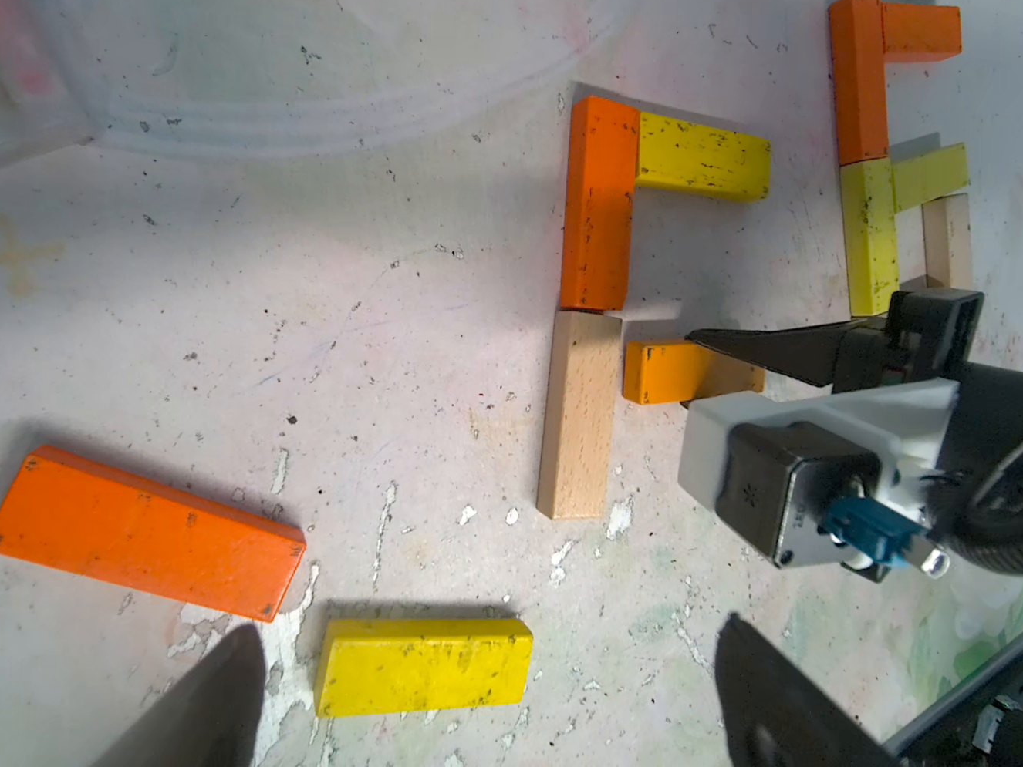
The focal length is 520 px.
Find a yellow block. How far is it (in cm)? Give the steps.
Pixel: (394, 665)
Endpoints: (319, 668), (528, 668)
Size in the image = 528 − 319 = 209 px
Physical size ≈ 9.0 cm
Depth = focal length × physical size / size in the image = 520 × 9.0 / 209 = 22.4 cm
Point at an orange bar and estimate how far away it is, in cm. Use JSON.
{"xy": [91, 521], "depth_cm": 16.2}
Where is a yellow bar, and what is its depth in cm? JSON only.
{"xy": [868, 200], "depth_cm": 31.5}
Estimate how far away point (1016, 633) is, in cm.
46.6
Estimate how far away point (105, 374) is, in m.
0.17
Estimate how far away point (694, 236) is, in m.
0.28
